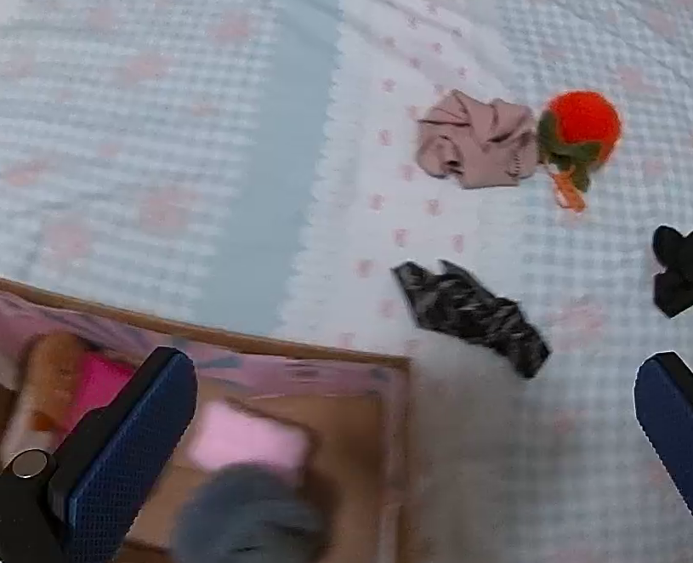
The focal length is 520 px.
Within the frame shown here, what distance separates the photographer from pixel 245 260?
442 mm

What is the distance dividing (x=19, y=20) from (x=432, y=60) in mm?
547

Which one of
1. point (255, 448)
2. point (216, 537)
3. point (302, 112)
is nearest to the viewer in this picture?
point (216, 537)

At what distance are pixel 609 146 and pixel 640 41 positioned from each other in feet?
0.75

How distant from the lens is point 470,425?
398 millimetres

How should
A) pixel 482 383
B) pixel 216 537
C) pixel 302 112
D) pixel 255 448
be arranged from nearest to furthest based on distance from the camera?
1. pixel 216 537
2. pixel 255 448
3. pixel 482 383
4. pixel 302 112

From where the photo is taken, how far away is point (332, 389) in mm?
372

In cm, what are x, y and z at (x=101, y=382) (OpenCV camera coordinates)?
(-18.3, 7.8, 35.6)

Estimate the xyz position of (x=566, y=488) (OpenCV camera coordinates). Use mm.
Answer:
(171, 174, 376)

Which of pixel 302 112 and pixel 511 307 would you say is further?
pixel 302 112

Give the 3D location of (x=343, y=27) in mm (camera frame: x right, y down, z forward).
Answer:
(-8, -274, 525)

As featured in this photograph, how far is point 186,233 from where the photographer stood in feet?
1.47

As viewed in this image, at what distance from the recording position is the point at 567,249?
44.4 cm

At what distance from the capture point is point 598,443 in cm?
38.7

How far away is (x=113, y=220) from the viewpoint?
0.45m

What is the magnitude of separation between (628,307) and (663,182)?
0.15m

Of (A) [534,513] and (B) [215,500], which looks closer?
(B) [215,500]

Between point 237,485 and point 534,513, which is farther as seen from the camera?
point 534,513

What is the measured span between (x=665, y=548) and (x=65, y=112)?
718 mm

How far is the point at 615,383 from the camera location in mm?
402

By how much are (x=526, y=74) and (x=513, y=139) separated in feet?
0.42

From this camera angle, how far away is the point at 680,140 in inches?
18.95

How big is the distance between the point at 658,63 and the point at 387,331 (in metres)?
0.47
